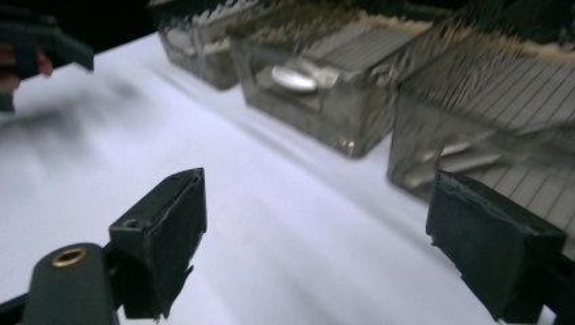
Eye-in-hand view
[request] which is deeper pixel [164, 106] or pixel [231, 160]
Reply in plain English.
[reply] It would be pixel [164, 106].
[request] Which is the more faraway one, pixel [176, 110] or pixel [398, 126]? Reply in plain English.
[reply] Looks like pixel [176, 110].
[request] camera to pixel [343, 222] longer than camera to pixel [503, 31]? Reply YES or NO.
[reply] NO
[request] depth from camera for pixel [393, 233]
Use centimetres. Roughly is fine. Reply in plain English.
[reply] I'd estimate 19 centimetres.
